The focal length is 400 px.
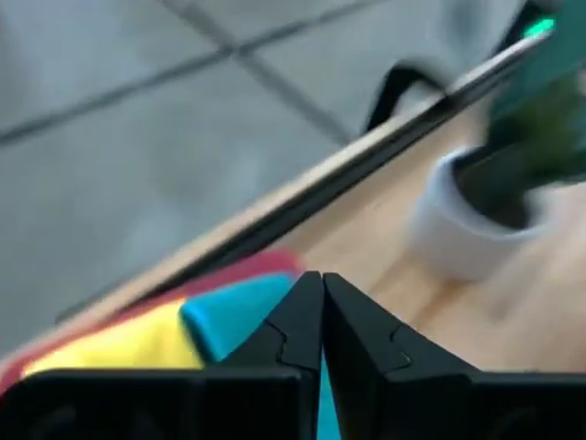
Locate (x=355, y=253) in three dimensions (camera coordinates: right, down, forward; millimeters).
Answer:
(56, 30, 355)

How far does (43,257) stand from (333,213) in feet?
3.481

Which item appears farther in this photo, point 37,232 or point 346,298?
point 37,232

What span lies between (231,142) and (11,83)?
888 mm

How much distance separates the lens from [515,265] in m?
0.367

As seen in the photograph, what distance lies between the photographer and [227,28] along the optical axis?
1.926 m

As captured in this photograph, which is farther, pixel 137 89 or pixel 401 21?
pixel 401 21

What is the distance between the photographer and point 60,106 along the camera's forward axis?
1.477m

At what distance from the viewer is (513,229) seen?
297 millimetres

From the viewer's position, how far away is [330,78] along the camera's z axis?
5.856ft

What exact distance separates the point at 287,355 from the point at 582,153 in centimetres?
27.3

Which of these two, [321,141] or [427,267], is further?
[321,141]

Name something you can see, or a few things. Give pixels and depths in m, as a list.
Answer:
- blurred white-potted plant (509,183): 0.302 m

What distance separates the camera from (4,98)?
1.459 meters

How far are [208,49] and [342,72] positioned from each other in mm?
624

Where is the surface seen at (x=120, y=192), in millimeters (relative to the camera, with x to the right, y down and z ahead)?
(-562, -89, 1282)

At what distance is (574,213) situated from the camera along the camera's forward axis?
0.415 metres

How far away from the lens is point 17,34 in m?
1.686
